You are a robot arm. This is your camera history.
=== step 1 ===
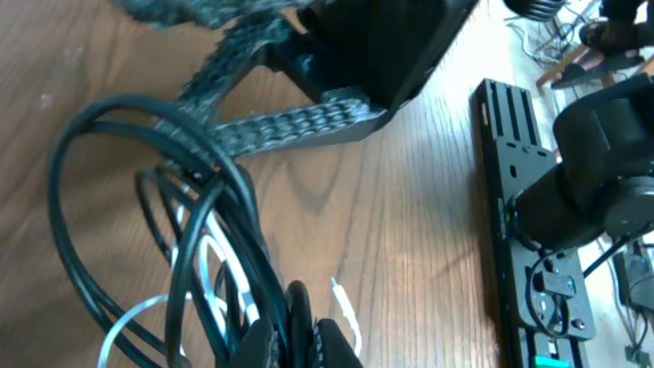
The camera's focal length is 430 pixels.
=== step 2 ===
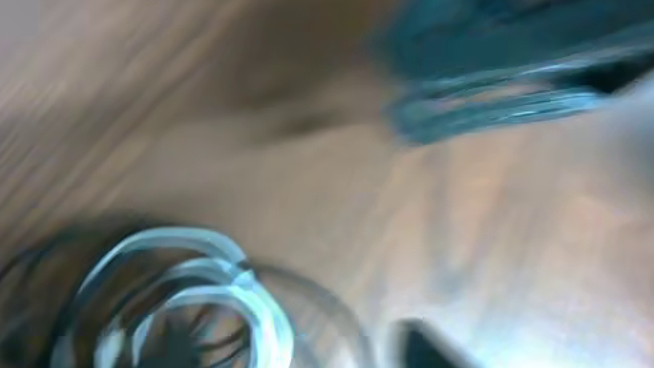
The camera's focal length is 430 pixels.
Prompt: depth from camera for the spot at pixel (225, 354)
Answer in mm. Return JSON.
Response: {"result_mm": 259}

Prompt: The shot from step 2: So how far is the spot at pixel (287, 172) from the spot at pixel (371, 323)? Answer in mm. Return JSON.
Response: {"result_mm": 117}

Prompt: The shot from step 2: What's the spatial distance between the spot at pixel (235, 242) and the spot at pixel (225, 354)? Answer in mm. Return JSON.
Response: {"result_mm": 70}

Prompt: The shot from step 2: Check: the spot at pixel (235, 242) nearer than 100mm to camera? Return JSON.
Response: {"result": false}

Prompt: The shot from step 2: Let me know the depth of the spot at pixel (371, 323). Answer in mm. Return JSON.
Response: {"result_mm": 278}

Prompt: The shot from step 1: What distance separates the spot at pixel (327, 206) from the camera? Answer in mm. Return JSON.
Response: {"result_mm": 390}

